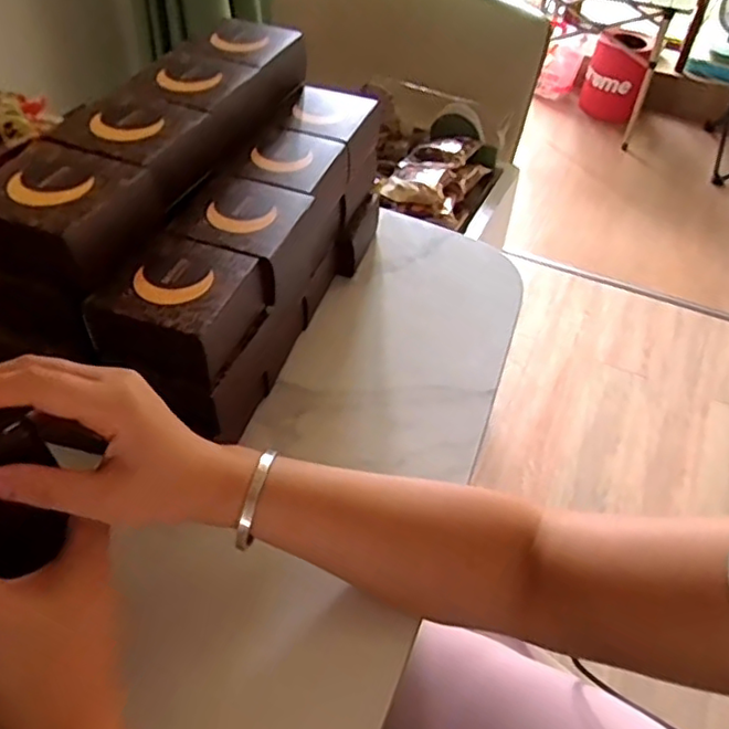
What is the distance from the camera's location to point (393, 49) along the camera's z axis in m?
1.052

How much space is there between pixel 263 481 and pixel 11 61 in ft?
4.109

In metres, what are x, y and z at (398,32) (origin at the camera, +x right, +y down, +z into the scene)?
(0.053, -0.519, 1.036)

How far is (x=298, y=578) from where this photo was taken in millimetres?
456

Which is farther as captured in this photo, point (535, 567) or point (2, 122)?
point (2, 122)

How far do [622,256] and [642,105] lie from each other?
2.015 ft

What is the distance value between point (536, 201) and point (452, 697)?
1.589 m

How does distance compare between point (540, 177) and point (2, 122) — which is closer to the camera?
point (2, 122)

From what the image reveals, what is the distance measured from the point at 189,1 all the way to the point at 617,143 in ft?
4.531

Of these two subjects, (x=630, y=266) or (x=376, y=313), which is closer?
(x=376, y=313)

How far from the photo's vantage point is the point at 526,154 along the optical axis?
6.473 feet

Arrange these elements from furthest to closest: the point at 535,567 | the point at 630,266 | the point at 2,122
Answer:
the point at 630,266, the point at 2,122, the point at 535,567

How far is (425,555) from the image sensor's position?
1.328ft

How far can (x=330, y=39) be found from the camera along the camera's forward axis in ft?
3.510

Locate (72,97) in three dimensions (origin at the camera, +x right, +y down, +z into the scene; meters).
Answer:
(-0.587, -0.536, 1.359)

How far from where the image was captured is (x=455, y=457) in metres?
0.516

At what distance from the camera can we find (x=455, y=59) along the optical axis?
102.1cm

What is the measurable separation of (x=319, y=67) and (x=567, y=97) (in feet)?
4.761

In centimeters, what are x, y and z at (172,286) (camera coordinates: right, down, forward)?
(-12.6, -5.1, 44.1)

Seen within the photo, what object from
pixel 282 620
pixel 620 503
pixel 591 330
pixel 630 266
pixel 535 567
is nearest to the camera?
pixel 535 567

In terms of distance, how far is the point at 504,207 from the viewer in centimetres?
102.3

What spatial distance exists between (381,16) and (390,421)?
763 mm

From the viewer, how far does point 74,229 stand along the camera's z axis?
40.3 centimetres
